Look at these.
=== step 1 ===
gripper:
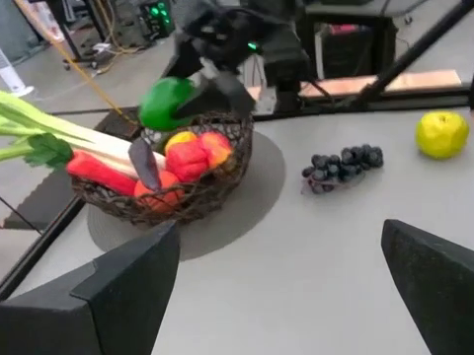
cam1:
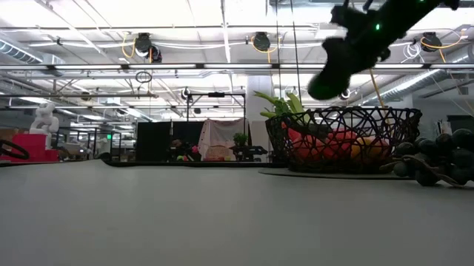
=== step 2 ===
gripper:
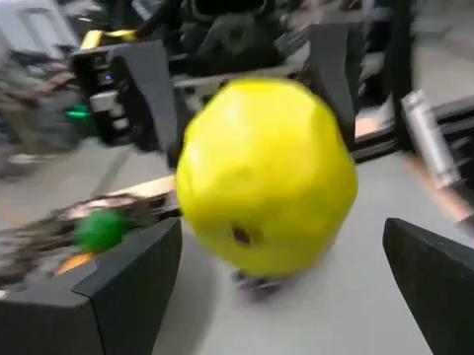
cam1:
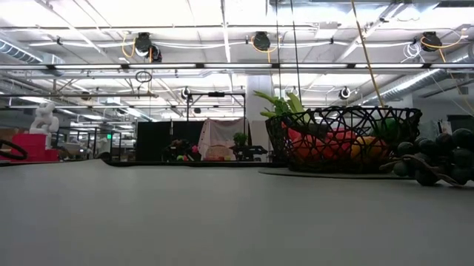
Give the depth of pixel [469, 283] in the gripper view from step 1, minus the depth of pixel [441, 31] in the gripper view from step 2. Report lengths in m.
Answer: -3.62 m
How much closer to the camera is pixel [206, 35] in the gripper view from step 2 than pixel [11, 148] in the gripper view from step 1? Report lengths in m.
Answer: 0.30 m
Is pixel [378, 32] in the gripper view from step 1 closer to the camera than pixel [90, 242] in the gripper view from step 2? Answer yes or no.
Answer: No
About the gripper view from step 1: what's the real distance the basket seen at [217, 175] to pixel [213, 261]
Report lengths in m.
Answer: About 0.12 m
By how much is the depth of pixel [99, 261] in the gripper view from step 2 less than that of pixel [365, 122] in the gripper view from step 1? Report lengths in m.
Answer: 0.54 m
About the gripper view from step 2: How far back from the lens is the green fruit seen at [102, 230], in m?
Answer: About 0.46 m
